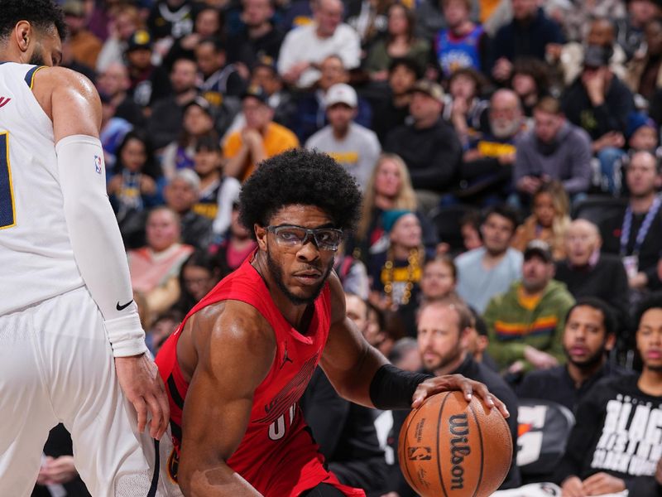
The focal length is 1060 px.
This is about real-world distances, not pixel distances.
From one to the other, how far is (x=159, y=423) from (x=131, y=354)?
0.79ft

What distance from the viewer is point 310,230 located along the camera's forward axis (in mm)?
3320

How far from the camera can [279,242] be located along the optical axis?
11.0ft

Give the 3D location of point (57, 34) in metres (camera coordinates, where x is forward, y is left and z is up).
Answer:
(3.46, 0.89, 0.70)

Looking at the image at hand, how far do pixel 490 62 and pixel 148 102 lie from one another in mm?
4112

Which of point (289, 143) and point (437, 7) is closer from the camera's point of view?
point (289, 143)

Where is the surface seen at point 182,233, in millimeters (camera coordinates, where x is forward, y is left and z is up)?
(9398, 1317, 136)

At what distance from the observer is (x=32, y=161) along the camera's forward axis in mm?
3158

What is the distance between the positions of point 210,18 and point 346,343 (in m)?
9.56

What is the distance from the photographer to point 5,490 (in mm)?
3168

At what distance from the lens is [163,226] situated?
8.84 meters

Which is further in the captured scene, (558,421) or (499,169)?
(499,169)

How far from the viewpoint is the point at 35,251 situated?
3133 millimetres

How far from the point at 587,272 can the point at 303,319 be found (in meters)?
4.73

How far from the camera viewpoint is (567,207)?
336 inches

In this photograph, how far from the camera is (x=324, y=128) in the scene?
1020 centimetres

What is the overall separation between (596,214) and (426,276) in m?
1.84

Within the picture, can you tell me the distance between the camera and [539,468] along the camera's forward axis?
18.8 ft

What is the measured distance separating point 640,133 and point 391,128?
2.55 m

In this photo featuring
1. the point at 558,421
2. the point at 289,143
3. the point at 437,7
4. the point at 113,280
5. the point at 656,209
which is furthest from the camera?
the point at 437,7

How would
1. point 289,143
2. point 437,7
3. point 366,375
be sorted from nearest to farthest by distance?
point 366,375
point 289,143
point 437,7

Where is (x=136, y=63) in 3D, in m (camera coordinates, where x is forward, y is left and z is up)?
(12.92, 2.38, 2.26)

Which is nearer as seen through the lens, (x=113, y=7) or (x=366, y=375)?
(x=366, y=375)
